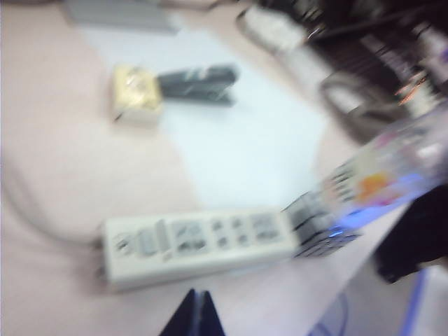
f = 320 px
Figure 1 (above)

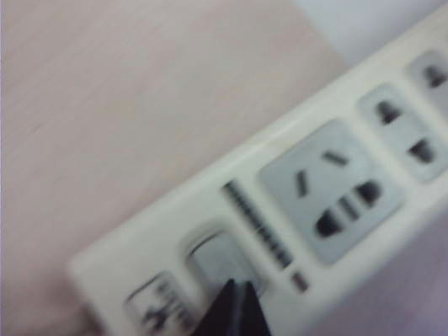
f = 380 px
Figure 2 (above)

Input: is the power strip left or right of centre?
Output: right
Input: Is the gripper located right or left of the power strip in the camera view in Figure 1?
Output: right
